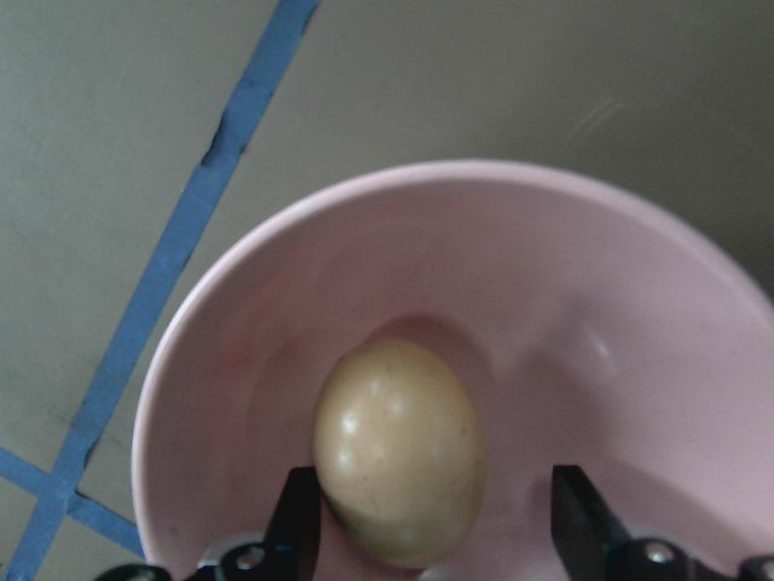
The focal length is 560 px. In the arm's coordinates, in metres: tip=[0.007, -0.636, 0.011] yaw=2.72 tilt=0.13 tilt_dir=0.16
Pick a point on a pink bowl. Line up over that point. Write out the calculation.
Pink bowl: pixel (605, 304)
Spot straight below the gripper: (433, 493)
Offset right in the image ≈ 0.040 m
Offset up in the image ≈ 0.060 m
Image right, in the arm's axes = (cos(yaw), sin(yaw)) = (cos(2.72), sin(2.72)) = (-0.912, 0.409)
Image up, in the arm's axes = (-sin(yaw), cos(yaw)) = (-0.409, -0.912)
Move = offset right × image right + offset up × image up = 0.040 × (-0.912, 0.409) + 0.060 × (-0.409, -0.912) = (-0.061, -0.038) m
Goal = tip + move = (0.007, -0.636) + (-0.061, -0.038) = (-0.054, -0.674) m
Length of the move = √((-0.061)² + (-0.038)²) = 0.072 m
Lined up already (within 0.02 m)? 0.072 ≥ 0.02, so no
